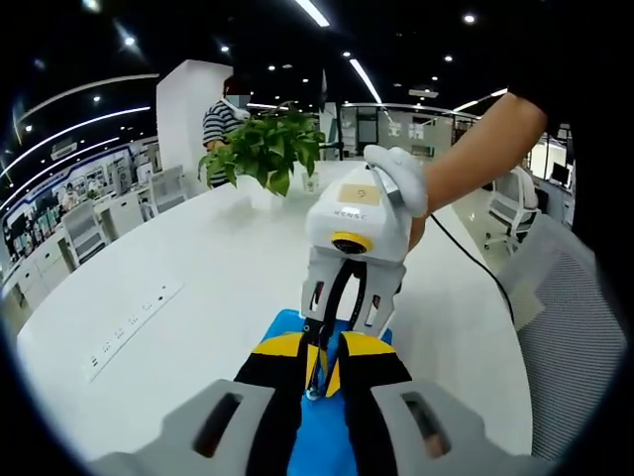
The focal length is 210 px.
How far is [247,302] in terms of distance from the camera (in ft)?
0.984

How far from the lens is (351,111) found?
17.283 ft

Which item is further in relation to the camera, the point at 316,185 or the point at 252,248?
the point at 316,185

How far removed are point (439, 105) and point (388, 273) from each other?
655.5 cm

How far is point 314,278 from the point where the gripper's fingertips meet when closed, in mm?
72

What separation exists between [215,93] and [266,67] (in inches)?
54.75

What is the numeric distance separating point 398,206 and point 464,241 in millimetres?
417

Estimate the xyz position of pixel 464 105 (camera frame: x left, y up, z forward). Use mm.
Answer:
(-4012, 3732, 3944)

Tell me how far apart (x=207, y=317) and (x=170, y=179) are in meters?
2.466

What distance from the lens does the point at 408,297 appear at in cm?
29.2

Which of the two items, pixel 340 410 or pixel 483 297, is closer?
pixel 340 410

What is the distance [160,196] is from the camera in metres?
1.887

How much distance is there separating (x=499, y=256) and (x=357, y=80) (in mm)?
4735

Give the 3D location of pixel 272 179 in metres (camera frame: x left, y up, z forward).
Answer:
(0.136, 0.164, 0.560)

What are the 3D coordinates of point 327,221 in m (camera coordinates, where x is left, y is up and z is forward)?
(-0.004, 0.010, 0.126)

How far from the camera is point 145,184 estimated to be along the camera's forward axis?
1745 millimetres

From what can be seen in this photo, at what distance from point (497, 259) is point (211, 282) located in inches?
91.56

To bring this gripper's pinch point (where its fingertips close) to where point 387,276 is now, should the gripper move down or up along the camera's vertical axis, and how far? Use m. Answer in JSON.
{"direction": "up", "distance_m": 0.028}

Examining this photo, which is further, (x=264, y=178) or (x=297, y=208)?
(x=297, y=208)

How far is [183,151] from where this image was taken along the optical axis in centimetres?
237.8

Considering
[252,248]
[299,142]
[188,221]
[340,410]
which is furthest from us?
[188,221]

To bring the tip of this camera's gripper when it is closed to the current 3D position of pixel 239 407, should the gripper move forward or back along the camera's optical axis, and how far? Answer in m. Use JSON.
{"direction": "back", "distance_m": 0.071}

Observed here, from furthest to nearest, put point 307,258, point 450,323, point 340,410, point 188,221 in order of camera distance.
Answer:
1. point 188,221
2. point 307,258
3. point 450,323
4. point 340,410

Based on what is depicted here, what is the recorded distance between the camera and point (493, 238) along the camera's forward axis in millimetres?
1897

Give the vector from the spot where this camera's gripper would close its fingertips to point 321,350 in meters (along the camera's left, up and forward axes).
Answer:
(0.003, -0.037, 0.045)

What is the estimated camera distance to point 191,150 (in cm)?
239.3

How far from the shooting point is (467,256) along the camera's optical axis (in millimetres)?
370
